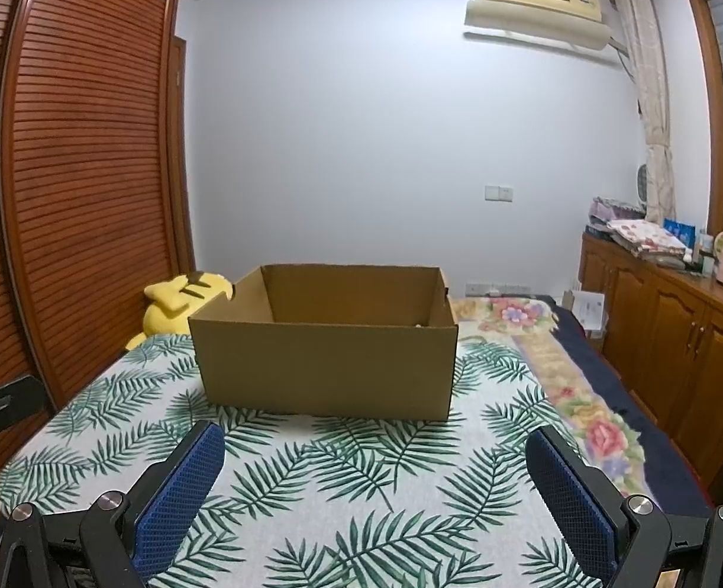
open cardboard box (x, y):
(326, 368)
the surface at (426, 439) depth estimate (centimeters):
37
